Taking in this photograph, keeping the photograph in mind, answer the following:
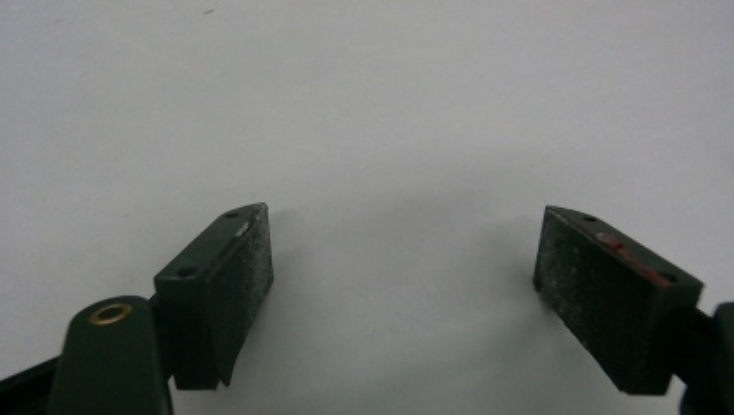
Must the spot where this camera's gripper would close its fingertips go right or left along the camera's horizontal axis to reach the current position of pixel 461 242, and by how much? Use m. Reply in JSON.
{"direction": "right", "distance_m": 0.019}

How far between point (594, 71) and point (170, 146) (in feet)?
0.539

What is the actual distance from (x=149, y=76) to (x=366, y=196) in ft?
0.336

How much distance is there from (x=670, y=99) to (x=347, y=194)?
0.128 m

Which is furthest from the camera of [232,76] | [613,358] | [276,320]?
[232,76]

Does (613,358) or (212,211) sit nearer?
(613,358)

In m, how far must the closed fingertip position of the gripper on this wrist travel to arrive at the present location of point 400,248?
0.005

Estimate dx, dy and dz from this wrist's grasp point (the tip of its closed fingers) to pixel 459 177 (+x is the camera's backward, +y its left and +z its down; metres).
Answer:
(-0.012, -0.021, -0.018)

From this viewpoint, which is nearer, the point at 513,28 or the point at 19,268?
the point at 19,268

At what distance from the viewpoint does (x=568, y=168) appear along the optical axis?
12.7cm

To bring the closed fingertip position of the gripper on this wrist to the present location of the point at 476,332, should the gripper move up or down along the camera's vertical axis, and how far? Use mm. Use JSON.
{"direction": "down", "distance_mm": 27}

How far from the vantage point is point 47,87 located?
14.6 centimetres

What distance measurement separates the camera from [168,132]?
13.6cm

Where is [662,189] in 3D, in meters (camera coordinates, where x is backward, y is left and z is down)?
(-0.123, -0.097, -0.006)

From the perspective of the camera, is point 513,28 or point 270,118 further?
point 513,28

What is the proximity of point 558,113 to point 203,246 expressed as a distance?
12.9 centimetres

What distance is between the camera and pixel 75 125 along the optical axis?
5.42 inches

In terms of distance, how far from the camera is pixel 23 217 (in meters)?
0.121

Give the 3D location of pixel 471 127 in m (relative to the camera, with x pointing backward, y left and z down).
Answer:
(-0.136, -0.038, -0.029)

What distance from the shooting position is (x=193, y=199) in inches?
4.84

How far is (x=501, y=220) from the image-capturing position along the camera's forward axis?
11.8 cm

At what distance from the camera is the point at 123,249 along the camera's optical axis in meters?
0.115

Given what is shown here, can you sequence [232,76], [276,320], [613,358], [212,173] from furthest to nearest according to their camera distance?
[232,76] > [212,173] > [276,320] > [613,358]

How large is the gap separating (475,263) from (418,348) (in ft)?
0.099

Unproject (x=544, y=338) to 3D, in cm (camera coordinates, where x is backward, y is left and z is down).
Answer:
(-10.2, -4.8, 3.6)

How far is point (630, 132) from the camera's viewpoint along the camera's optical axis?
0.439 feet

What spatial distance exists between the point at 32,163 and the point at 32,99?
0.105 ft
